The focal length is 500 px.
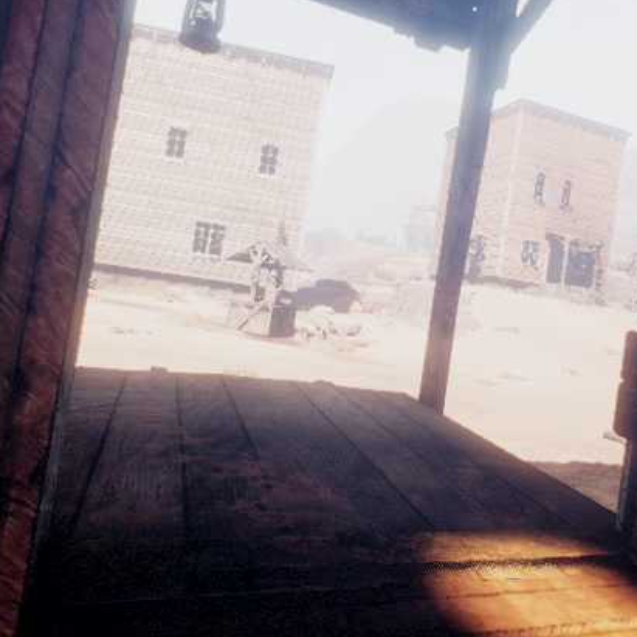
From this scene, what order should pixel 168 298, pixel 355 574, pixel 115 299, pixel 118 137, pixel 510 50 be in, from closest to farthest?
pixel 355 574 → pixel 510 50 → pixel 115 299 → pixel 168 298 → pixel 118 137

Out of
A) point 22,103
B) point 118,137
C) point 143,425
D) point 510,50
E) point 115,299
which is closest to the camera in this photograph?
point 22,103

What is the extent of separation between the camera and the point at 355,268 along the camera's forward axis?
195ft

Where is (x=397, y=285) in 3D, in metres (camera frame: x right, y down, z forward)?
(4.50, -1.95, 27.77)

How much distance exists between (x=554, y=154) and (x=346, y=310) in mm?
15516

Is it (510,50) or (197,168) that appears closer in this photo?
(510,50)

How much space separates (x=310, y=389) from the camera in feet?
9.75

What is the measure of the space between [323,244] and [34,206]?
67.6 meters

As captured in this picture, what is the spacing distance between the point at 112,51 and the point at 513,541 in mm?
1460

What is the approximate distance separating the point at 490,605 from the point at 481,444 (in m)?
1.31

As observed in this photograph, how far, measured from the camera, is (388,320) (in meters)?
23.1

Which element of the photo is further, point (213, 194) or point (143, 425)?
point (213, 194)

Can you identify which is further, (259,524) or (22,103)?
(259,524)

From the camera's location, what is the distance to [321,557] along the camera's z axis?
1.18 meters

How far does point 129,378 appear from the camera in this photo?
2.68 m

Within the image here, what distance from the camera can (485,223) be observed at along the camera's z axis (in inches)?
1154

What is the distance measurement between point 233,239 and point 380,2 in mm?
19168

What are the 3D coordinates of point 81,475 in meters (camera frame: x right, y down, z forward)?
(-0.68, 0.44, 1.52)

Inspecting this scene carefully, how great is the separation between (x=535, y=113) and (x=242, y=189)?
18119mm

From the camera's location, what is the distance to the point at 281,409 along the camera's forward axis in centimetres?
247

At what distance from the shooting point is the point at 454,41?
3.18 metres

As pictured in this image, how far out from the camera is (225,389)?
268cm

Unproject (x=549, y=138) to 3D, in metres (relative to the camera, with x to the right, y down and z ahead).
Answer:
(13.63, -10.64, 27.75)
